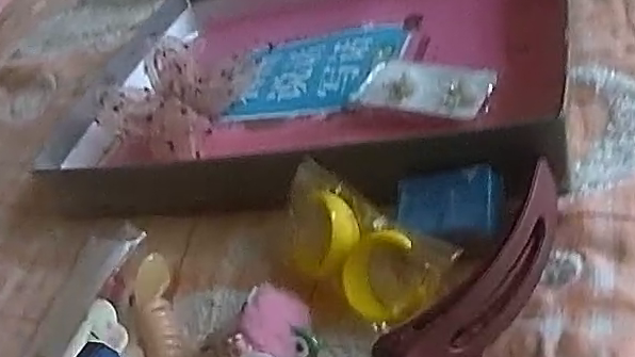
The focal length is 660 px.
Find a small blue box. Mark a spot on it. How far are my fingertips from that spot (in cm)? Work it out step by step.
Where the fingertips would meet: at (394, 353), depth ≈ 12.9 cm
Small blue box: at (456, 207), depth ≈ 25.8 cm
Ahead = object depth - fingertip depth = 25.8 - 12.9 = 12.9 cm
Right of the fingertips ≈ 2.5 cm
Down from the fingertips ≈ -2.3 cm
Total distance = √(ahead² + right² + down²) = √(12.9² + 2.5² + (-2.3)²) = 13.3 cm
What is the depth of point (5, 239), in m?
0.368
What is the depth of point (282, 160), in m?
0.288
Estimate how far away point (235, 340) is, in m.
0.242
